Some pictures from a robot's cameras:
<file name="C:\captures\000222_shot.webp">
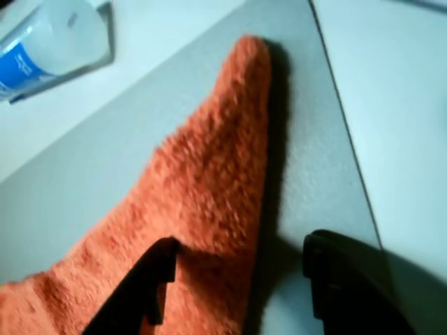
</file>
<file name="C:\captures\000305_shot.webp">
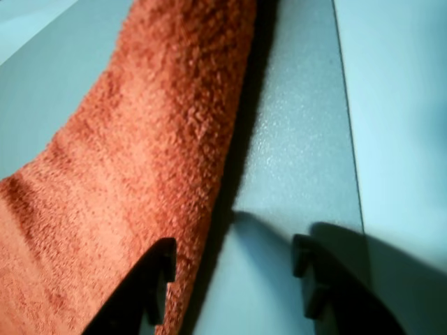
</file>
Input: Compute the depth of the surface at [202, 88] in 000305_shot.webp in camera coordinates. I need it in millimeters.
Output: 136
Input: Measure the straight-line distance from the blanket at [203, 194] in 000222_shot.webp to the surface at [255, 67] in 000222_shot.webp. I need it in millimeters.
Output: 40
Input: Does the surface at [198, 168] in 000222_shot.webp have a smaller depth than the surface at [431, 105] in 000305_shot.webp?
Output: no
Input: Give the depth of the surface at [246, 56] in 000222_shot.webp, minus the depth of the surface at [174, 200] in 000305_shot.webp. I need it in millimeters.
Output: -21
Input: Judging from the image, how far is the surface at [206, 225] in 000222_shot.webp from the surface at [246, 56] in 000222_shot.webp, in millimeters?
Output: 50
